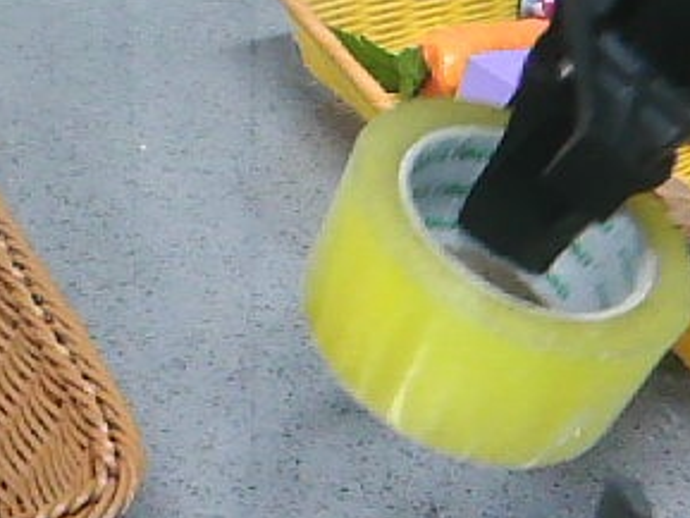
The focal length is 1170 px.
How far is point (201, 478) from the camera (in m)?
0.433
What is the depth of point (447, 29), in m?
0.634
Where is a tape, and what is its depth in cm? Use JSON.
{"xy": [502, 366], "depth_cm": 30.9}
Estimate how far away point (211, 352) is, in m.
0.490
